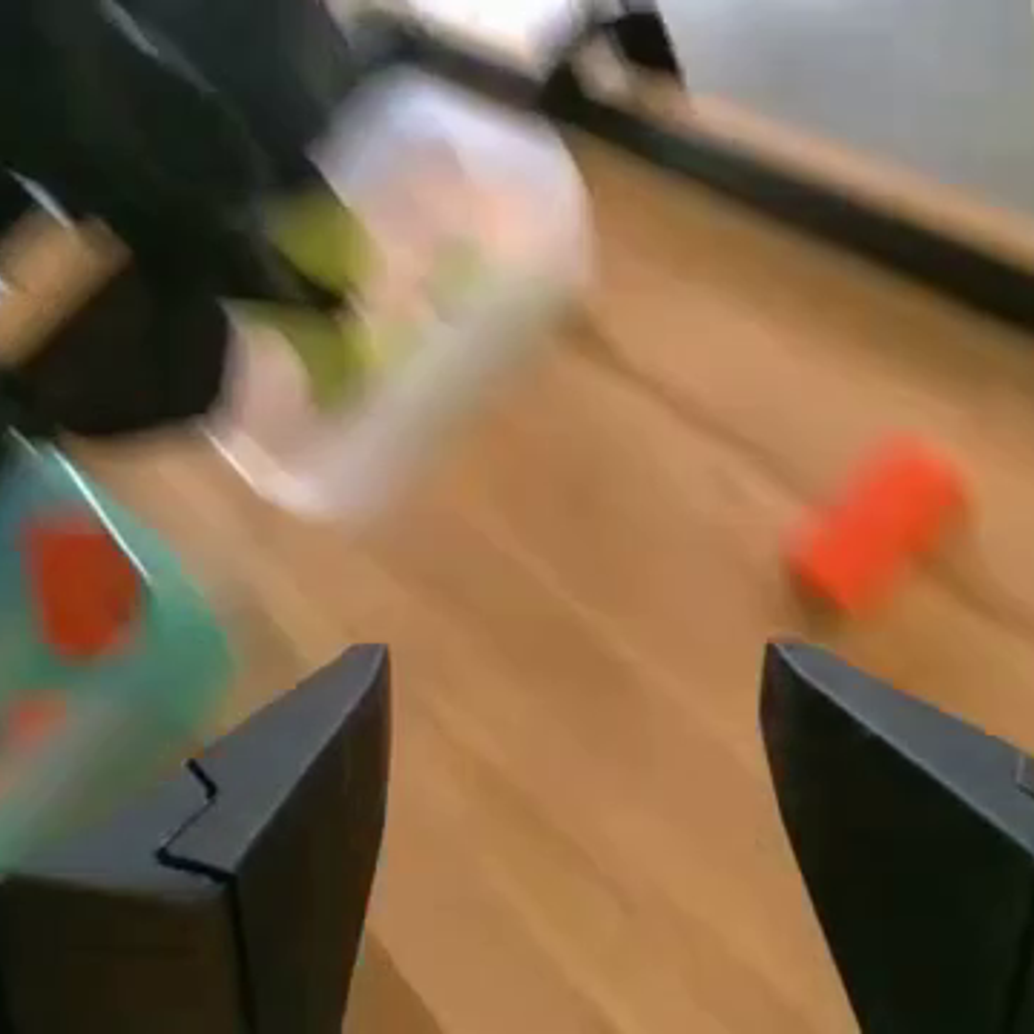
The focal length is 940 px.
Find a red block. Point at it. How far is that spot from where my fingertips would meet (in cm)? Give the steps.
Where the fingertips would meet: at (585, 677), depth: about 10.9 cm
Red block: at (880, 524), depth: about 31.9 cm
Forward = object depth - fingertip depth = 31.9 - 10.9 = 21.0 cm
Right of the fingertips: about 12.1 cm
Down from the fingertips: about -1.7 cm
Total distance = sqrt(forward^2 + right^2 + down^2) = sqrt(21.0^2 + 12.1^2 + (-1.7)^2) = 24.3 cm
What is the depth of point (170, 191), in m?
0.275
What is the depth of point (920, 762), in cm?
7.4
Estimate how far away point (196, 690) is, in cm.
39.7
